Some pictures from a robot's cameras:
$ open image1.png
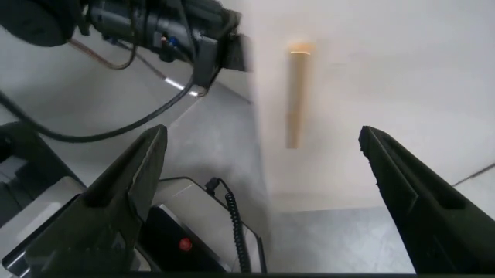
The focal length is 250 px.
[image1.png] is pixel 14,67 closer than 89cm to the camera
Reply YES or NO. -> YES
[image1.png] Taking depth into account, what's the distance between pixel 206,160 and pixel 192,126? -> about 16.3cm
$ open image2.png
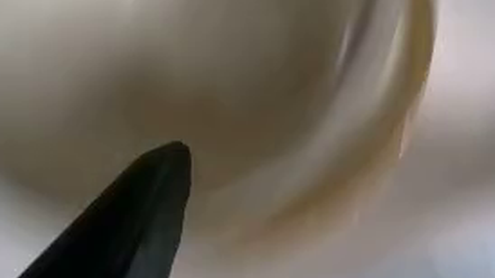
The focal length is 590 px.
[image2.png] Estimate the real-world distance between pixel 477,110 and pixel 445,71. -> about 1.7cm
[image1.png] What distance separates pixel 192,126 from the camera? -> about 100.0cm
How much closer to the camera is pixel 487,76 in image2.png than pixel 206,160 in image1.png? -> 74.2cm
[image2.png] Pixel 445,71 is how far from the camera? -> about 18.9cm
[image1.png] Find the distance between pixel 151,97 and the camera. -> about 86.7cm
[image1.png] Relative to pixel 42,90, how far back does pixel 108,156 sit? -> about 25.8cm
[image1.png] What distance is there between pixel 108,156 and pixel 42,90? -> about 31.4cm
